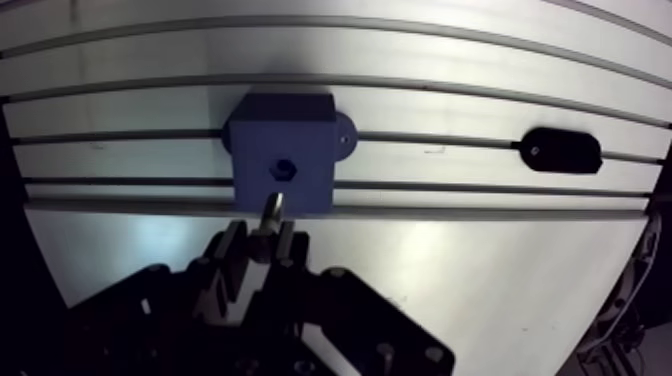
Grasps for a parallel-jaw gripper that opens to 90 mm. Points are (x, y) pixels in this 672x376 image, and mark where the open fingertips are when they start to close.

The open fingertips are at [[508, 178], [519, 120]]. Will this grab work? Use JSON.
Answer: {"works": false, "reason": "misses"}

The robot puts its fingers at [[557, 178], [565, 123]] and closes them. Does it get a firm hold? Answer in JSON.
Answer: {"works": true}

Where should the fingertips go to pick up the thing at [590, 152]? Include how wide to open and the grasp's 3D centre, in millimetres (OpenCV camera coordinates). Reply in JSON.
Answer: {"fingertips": [[550, 186], [575, 113]], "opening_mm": 84, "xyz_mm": [237, -48, 340]}

